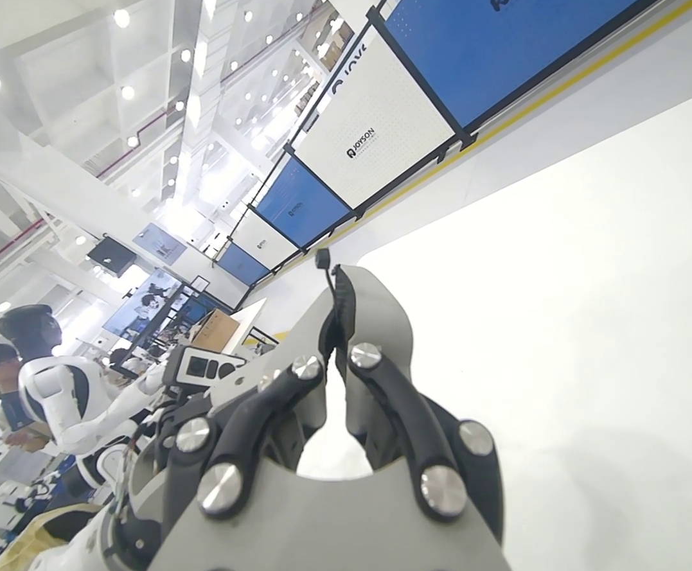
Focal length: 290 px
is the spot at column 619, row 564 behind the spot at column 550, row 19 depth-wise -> no
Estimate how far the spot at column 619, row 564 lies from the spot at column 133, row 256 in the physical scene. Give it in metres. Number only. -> 4.71
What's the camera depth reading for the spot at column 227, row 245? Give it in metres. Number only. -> 4.77
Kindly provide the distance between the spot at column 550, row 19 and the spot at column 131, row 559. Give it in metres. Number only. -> 2.57
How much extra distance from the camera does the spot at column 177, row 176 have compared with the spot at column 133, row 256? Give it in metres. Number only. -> 1.45
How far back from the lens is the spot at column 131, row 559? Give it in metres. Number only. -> 0.19
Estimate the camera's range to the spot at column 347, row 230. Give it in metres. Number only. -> 3.43
